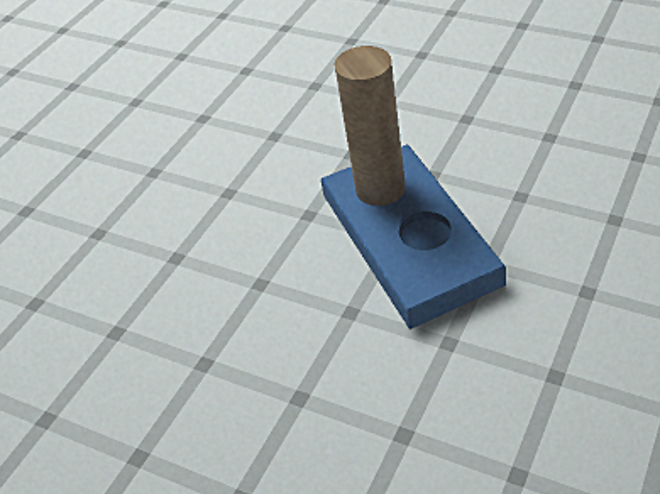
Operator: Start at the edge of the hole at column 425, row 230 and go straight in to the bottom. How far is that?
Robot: approximately 0.3 cm
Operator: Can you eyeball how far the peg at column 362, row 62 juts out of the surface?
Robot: approximately 5.0 cm
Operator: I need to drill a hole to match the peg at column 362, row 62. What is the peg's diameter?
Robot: approximately 1.6 cm
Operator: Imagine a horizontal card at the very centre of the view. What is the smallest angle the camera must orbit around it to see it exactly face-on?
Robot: approximately 43 degrees
